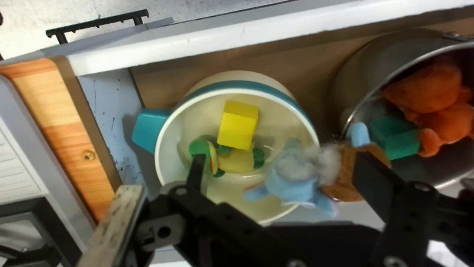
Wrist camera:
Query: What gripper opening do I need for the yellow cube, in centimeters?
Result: 2.8 cm
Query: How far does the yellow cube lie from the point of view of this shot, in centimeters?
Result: 21.6 cm
